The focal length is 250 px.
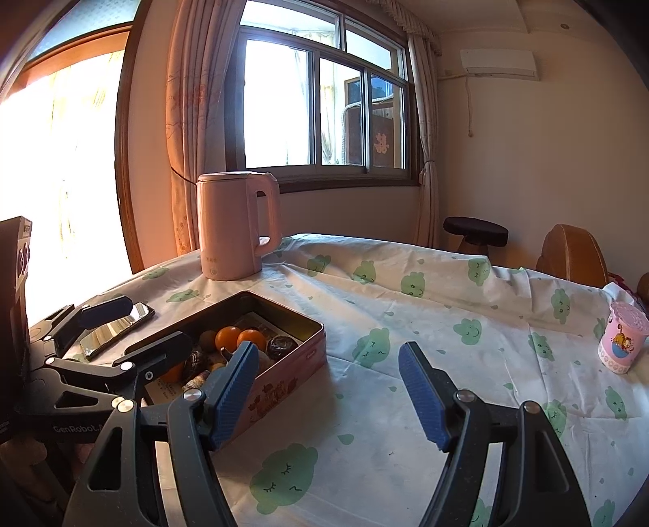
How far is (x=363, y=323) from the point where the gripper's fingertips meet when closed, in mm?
215

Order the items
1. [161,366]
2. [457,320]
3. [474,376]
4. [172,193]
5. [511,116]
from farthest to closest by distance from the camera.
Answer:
[511,116]
[172,193]
[457,320]
[474,376]
[161,366]

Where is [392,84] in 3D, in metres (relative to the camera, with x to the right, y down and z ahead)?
(0.611, -1.817, 1.744)

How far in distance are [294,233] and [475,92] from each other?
2.303 metres

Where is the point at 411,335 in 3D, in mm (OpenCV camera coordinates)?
(113, 75, 317)

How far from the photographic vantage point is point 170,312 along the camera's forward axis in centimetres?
36.5

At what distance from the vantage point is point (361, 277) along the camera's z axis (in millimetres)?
461

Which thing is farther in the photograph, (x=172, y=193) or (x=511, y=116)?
(x=511, y=116)

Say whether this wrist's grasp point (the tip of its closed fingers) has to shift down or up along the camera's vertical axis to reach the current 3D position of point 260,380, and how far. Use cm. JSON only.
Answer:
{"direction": "down", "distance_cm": 5.0}

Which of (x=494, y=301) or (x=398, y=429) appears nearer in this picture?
(x=398, y=429)

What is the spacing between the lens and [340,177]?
62.92 inches

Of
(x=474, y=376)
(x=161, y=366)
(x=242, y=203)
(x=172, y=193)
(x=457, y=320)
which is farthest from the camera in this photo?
(x=172, y=193)

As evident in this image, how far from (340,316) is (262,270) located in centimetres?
24.0

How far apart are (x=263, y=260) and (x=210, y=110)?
2.675 ft

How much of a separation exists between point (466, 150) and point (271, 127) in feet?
6.236

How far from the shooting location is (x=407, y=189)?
2091 mm

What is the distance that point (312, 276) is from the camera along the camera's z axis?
47.2cm

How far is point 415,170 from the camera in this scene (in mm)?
2128

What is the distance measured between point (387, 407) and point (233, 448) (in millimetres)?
148

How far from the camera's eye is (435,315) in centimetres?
35.5

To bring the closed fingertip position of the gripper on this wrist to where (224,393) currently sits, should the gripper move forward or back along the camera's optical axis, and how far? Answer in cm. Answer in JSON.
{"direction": "back", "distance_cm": 5.1}

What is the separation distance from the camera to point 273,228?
1.561ft

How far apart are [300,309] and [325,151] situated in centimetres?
148.6

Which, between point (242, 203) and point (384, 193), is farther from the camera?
point (384, 193)

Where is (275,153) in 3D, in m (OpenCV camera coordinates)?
(-0.307, -0.741, 1.312)

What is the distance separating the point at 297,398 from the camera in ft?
0.748

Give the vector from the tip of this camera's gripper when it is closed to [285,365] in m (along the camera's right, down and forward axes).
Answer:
(-0.040, 0.043, 0.090)
